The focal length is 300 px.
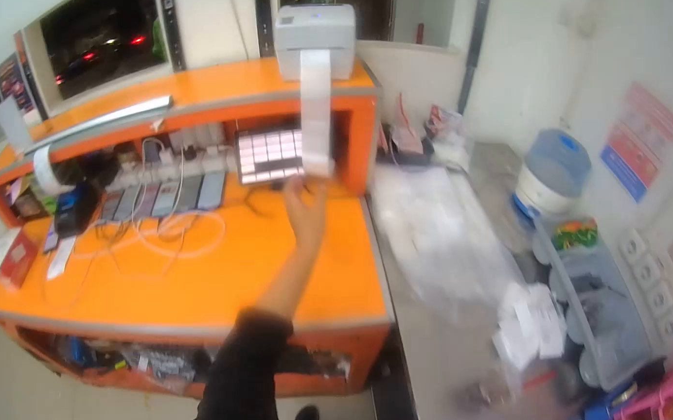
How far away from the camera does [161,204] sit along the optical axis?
2.587ft

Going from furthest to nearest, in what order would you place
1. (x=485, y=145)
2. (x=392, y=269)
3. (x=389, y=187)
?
(x=485, y=145), (x=389, y=187), (x=392, y=269)

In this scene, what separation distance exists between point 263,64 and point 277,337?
0.80 metres

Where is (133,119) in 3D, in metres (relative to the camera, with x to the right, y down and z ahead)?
(-0.493, -0.236, 0.584)

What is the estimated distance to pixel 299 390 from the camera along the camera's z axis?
3.584ft

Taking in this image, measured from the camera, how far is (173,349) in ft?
3.44

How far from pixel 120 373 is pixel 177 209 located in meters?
1.05

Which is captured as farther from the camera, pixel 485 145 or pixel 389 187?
pixel 485 145

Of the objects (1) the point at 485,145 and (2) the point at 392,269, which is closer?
(2) the point at 392,269

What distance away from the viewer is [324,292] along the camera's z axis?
63.2 centimetres

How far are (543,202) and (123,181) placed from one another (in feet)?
4.51

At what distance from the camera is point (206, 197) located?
82.0cm

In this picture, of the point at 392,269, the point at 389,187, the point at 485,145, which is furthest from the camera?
the point at 485,145

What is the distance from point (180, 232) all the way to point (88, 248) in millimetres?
340

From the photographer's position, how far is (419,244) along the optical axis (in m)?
0.71

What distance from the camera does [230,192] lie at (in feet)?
2.74

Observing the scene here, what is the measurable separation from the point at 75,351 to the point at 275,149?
1.54m

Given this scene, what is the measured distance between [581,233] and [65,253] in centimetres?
155.3

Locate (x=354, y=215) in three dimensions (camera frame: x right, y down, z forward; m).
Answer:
(0.047, 0.015, 0.777)

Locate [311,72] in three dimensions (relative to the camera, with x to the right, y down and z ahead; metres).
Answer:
(-0.052, -0.297, 0.591)

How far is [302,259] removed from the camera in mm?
447

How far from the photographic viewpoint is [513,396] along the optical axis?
37.6cm

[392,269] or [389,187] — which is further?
[389,187]
